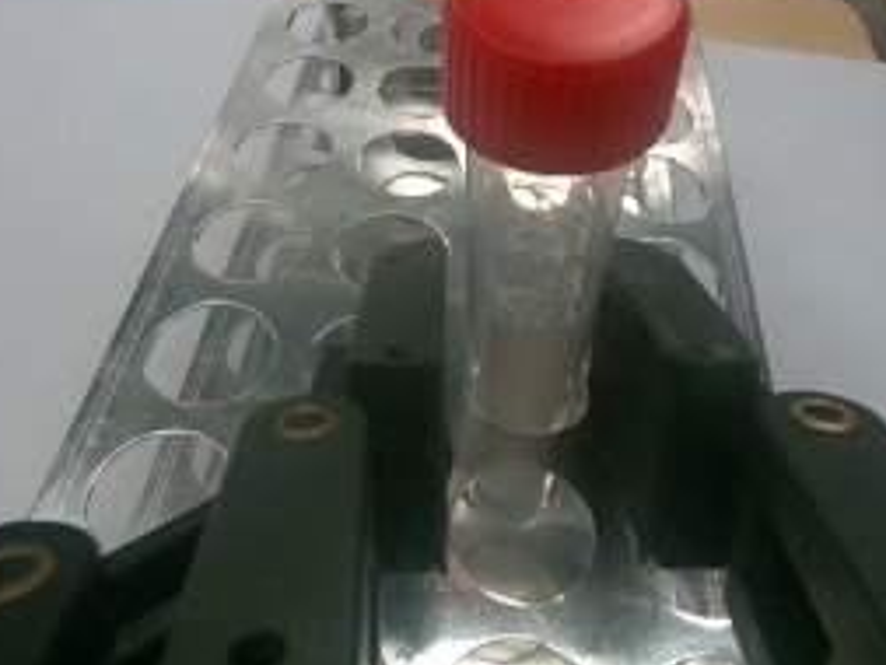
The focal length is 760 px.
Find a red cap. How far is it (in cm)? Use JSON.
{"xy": [565, 8], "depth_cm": 5.5}
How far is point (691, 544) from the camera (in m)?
0.079
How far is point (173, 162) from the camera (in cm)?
24.5
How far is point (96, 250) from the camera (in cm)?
22.0
